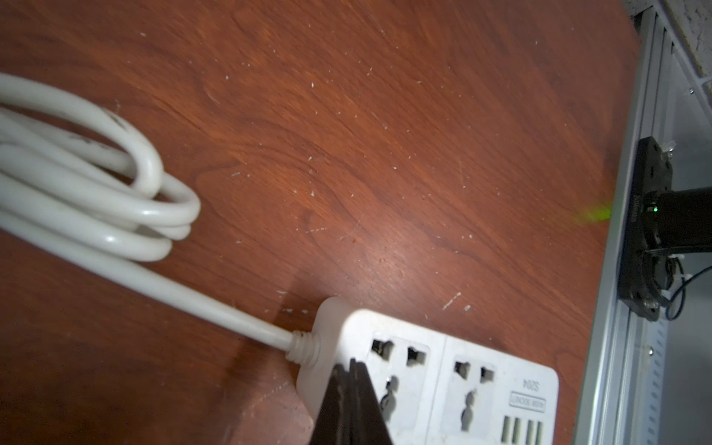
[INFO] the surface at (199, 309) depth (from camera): 98 millimetres
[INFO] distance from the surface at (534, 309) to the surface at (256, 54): 245 millimetres
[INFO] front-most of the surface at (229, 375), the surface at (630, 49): the surface at (229, 375)
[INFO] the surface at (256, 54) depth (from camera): 117 millimetres
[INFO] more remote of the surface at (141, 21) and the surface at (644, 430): the surface at (644, 430)
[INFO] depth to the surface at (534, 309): 195 millimetres
